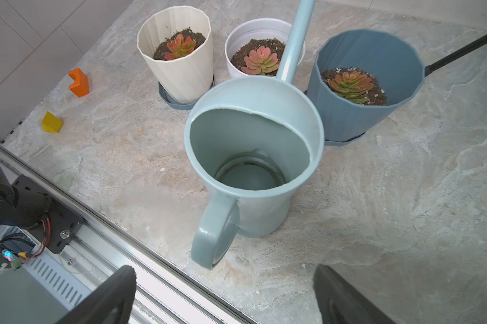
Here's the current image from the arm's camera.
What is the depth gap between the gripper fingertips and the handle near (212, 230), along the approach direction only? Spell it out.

Four centimetres

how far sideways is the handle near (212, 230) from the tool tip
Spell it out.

One centimetre to the left

